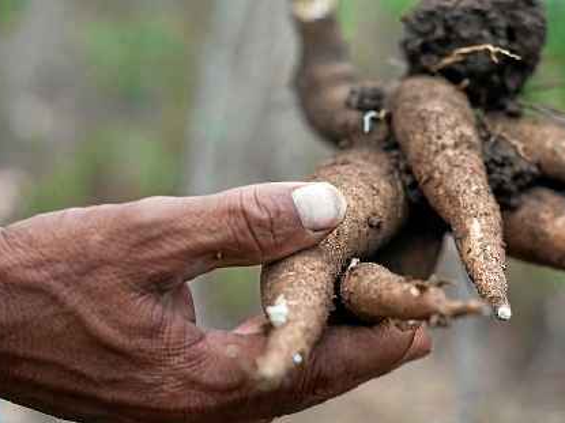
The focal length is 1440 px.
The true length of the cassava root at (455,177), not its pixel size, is 12 centimeters.
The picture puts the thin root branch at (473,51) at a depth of 75 centimeters.
